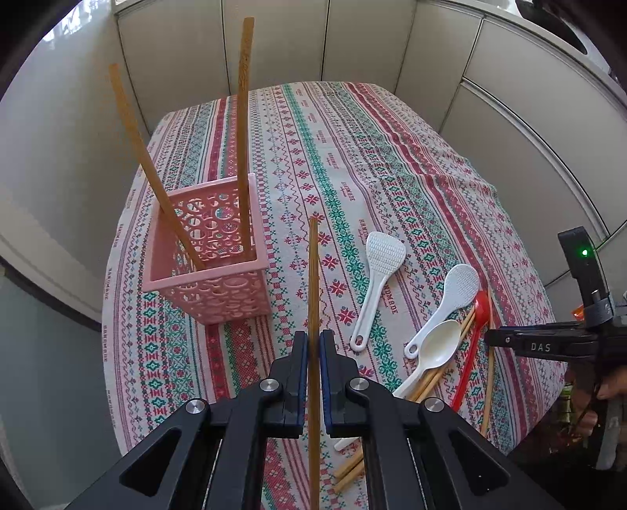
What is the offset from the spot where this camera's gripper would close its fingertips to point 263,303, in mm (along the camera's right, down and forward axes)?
(-41, -13, 59)

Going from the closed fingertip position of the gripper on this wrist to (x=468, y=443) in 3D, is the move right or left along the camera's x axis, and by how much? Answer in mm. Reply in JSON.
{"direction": "right", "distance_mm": 46}

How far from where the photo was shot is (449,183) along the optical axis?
32.2 centimetres

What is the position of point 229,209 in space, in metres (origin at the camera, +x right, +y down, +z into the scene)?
(-0.065, -0.050, 0.171)

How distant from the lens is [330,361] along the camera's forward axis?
0.321 ft

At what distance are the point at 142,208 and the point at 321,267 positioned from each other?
0.27m

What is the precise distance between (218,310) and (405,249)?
202 mm

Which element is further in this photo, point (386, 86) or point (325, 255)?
point (386, 86)

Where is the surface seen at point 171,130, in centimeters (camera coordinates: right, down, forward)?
(-28.8, -29.0, 35.6)

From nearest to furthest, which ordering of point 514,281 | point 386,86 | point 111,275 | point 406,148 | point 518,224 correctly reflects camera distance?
point 111,275
point 514,281
point 406,148
point 518,224
point 386,86

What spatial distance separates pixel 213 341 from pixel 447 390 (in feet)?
0.76

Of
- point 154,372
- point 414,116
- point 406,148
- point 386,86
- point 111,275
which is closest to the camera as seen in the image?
point 154,372

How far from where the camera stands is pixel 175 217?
0.475 feet

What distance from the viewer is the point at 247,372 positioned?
7.67 inches

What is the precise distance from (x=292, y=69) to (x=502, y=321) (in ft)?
3.62

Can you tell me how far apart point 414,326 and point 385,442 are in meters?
0.19

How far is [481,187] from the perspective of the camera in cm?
32.6

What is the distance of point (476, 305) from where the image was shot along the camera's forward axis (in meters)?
0.23

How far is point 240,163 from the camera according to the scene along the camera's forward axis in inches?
5.60

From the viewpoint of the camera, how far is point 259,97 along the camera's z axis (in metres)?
0.42

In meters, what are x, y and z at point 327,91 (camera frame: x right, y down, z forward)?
(0.029, -0.432, 0.445)

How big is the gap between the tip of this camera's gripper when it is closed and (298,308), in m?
0.10

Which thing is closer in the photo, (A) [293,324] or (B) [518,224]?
(A) [293,324]

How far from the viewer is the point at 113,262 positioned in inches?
8.82

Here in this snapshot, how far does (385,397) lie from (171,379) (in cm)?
19.9

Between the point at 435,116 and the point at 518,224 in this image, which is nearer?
the point at 518,224

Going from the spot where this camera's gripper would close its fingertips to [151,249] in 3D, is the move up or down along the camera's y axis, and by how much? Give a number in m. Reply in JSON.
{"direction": "up", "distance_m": 0.051}
